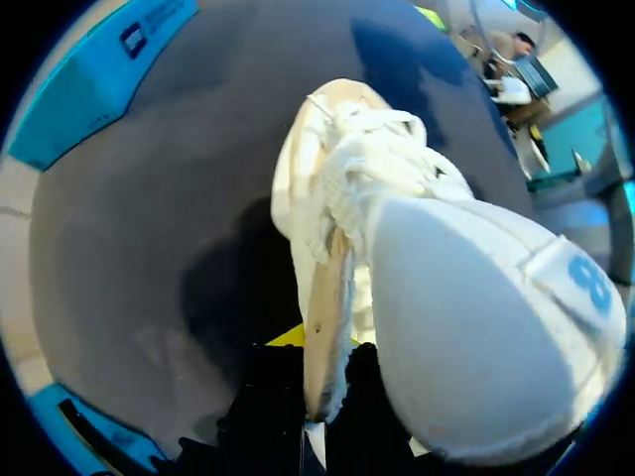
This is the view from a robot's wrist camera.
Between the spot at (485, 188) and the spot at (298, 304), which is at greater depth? spot at (485, 188)
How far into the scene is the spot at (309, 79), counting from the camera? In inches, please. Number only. 7.0
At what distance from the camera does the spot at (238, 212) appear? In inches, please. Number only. 6.1
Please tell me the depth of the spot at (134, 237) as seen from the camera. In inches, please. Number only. 5.4
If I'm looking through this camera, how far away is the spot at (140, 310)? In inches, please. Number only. 5.2
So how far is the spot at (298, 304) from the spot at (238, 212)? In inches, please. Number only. 3.3
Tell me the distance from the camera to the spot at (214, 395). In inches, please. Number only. 5.3
